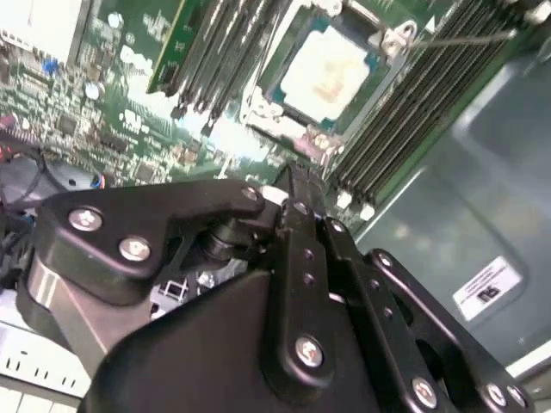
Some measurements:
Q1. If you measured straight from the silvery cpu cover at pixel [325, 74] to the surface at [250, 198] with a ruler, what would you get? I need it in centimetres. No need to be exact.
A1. They're about 12 cm apart.

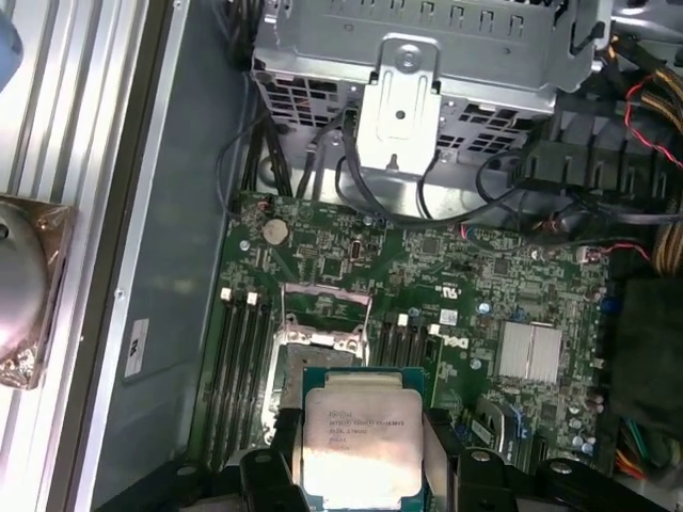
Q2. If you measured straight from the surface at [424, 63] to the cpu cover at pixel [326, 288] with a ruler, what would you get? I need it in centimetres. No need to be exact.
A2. They're about 17 cm apart.

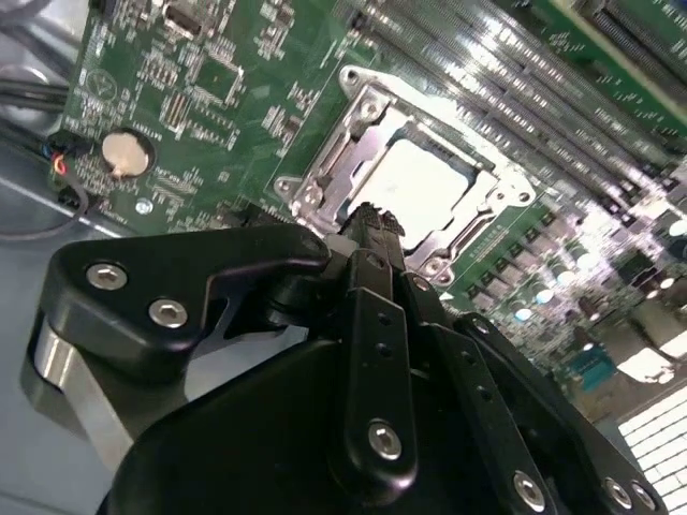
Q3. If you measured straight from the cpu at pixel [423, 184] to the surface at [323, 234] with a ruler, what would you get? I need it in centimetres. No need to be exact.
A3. They're about 5 cm apart.

